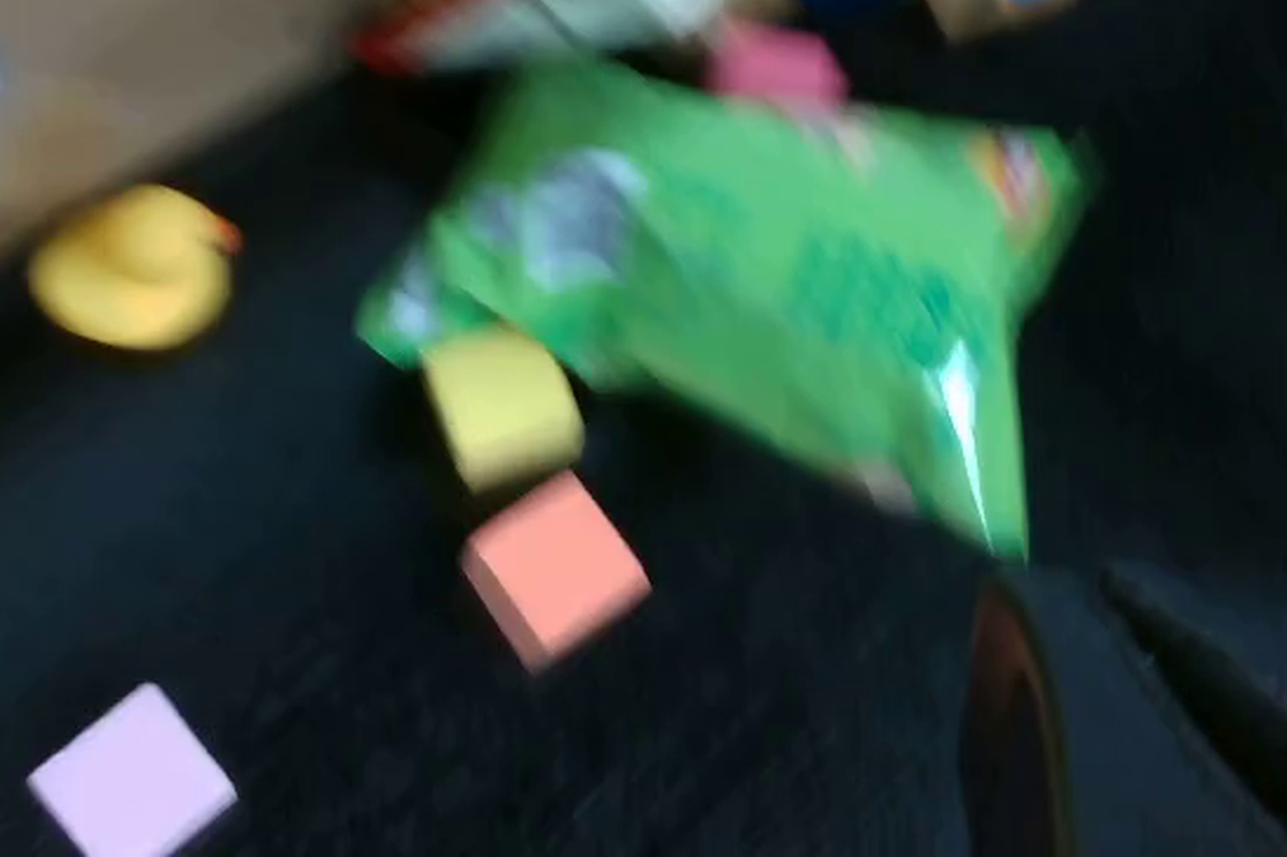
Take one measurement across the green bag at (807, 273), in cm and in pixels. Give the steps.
Real size ≈ 16.8 cm
Endpoints: (463, 165), (1017, 340)
Size in pixels = √((1017 − 463)² + (340 − 165)²) = 581 px
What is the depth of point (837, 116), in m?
0.49
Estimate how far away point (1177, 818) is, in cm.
7.7
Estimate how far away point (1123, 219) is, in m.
0.50
